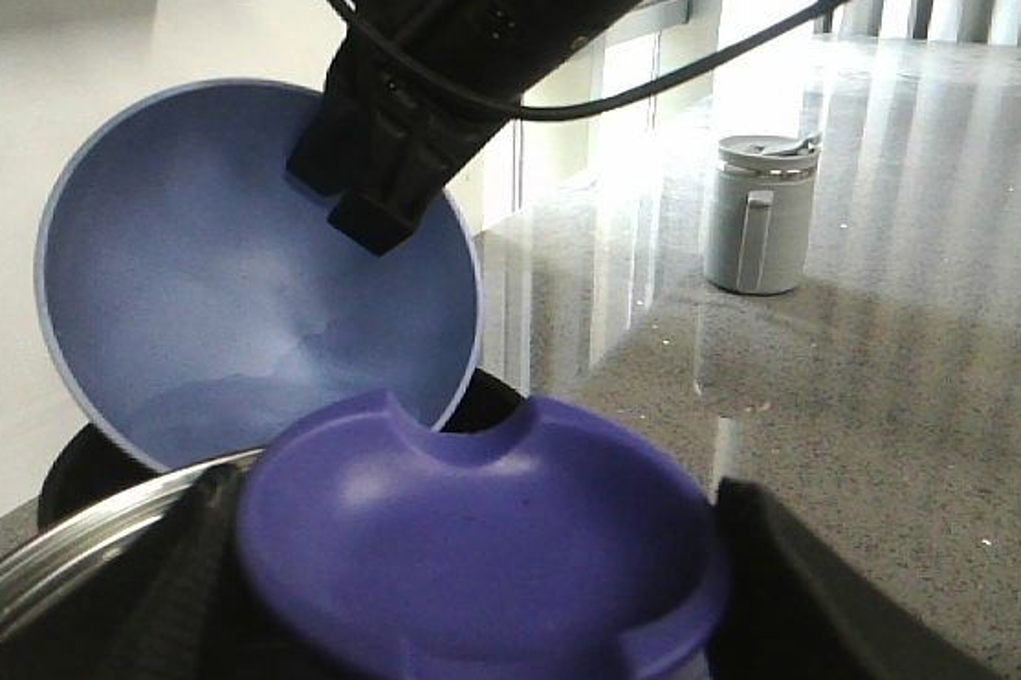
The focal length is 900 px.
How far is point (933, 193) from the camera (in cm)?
105.2
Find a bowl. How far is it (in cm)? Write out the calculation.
Position in the image: (206, 308)
Edges: (37, 300), (465, 230)
Size in the image = sqrt((465 - 37)^2 + (300 - 230)^2) = 434 px
Actual size ≈ 14.3 cm
Distance from the camera = focal length * actual size / size in the image = 900 * 14.3 / 434 = 29.7 cm
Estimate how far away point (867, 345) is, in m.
0.698
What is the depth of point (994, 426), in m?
0.595
